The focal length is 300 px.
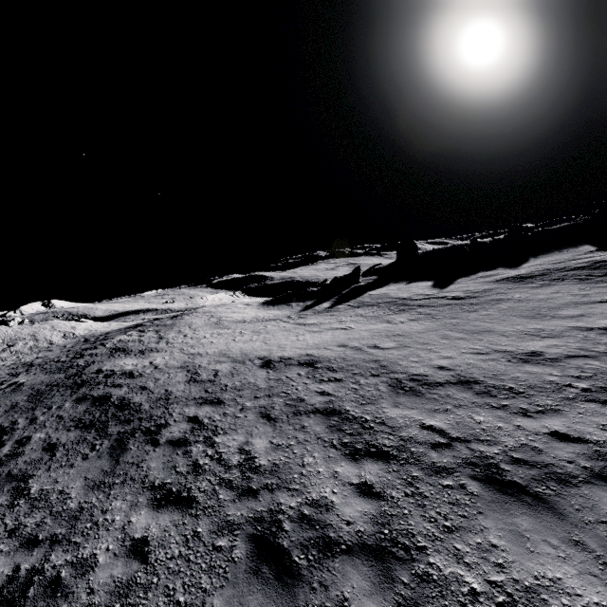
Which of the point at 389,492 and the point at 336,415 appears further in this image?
the point at 336,415

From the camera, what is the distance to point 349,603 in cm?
397

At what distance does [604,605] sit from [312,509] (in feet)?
12.6

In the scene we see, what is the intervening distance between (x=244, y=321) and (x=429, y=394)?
1786cm

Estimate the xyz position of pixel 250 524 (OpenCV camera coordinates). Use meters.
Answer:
(-0.93, 3.93, 5.38)

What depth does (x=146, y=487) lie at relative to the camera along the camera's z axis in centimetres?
672

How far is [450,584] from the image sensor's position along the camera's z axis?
3.97 m

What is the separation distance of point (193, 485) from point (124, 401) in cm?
629

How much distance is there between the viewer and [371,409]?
8.39 m

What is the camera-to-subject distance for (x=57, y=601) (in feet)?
15.1

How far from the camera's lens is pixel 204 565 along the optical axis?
482cm

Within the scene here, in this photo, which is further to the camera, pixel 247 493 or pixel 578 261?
pixel 578 261

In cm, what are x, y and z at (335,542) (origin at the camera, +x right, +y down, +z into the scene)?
(50, 378, 479)

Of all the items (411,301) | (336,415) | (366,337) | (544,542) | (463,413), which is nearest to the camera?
(544,542)

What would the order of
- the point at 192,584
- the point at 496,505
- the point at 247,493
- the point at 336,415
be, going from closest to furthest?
1. the point at 192,584
2. the point at 496,505
3. the point at 247,493
4. the point at 336,415

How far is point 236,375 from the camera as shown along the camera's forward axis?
1245 cm

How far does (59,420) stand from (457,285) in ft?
90.8

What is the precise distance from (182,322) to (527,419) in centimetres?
2336

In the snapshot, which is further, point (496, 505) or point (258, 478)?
point (258, 478)

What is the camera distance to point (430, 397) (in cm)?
847

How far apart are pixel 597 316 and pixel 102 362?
78.1 ft

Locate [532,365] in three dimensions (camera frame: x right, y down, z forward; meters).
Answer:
(7.05, 1.91, 9.34)

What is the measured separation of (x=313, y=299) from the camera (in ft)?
108
